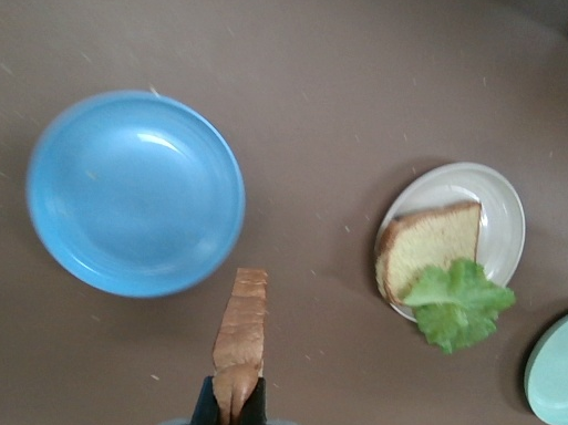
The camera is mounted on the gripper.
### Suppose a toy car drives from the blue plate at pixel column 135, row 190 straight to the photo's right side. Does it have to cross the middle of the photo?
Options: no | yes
yes

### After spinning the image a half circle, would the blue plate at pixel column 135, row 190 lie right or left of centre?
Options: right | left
right

